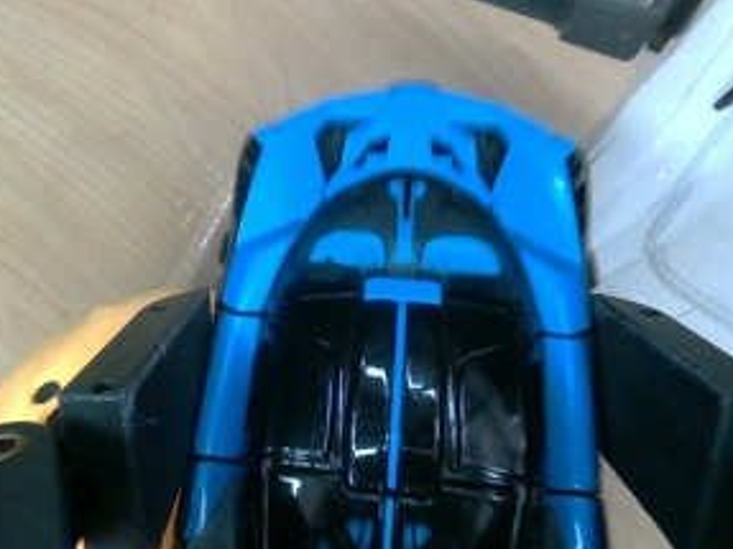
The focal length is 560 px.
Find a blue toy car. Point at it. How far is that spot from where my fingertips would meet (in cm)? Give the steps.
Where the fingertips would meet: pixel (382, 335), depth ~ 11.2 cm
Blue toy car: pixel (394, 491), depth ~ 7.9 cm
Forward = object depth - fingertip depth = 7.9 - 11.2 = -3.3 cm
Right of the fingertips ~ -0.1 cm
Down from the fingertips ~ 2.0 cm
Total distance = sqrt(forward**2 + right**2 + down**2) = sqrt((-3.3)**2 + (-0.1)**2 + 2.0**2) = 3.9 cm
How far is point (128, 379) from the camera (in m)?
0.07
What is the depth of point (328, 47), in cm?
24.3
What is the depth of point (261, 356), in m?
0.09
